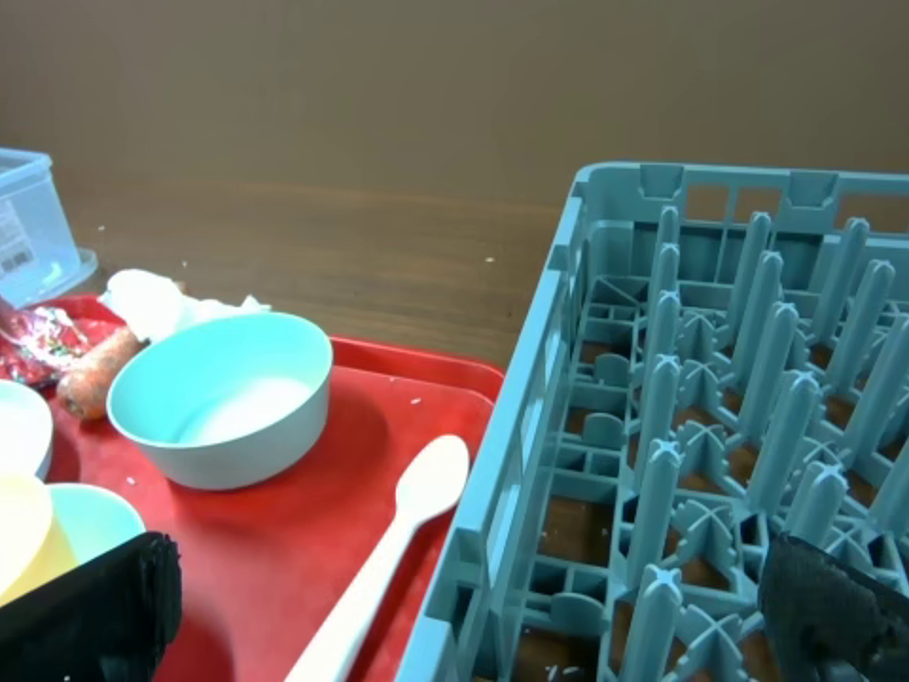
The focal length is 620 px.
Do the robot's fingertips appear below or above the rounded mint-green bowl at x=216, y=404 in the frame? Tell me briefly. The robot's fingertips appear below the rounded mint-green bowl at x=216, y=404 in the frame.
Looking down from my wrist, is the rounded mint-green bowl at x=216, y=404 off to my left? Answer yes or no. Yes
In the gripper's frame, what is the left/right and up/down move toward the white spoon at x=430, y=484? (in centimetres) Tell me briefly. Go 2.1 centimetres left and 12.3 centimetres down.
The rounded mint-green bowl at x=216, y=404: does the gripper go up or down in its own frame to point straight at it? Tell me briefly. Go down.
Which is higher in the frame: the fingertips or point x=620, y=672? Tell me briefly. The fingertips are higher in the frame.
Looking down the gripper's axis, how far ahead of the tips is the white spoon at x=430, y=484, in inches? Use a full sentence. In the pointing direction, the distance still to close between the jaws and the white spoon at x=430, y=484 is 7.0 inches.
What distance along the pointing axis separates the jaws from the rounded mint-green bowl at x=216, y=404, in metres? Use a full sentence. Measured along the approach axis, the fingertips are short of the rounded mint-green bowl at x=216, y=404 by 0.255 metres.
